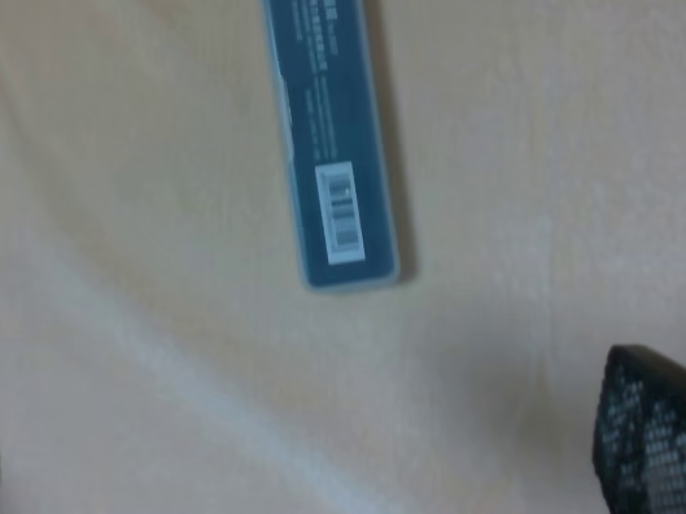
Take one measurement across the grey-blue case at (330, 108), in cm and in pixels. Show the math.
Actual size ≈ 3.2 cm
Edges: (281, 116), (375, 102)
Size in the image = √((375 − 281)² + (116 − 102)²) = 95 px
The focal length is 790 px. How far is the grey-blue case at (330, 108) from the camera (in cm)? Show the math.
Depth = focal length × actual size ÷ size in the image = 790 × 3.2 ÷ 95 = 26.6 cm
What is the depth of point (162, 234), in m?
0.285
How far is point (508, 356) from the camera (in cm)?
28.7
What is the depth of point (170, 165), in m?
0.285
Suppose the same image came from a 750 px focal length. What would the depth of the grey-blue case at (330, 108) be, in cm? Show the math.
Depth = focal length × actual size ÷ size in the image = 750 × 3.2 ÷ 95 = 25.3 cm
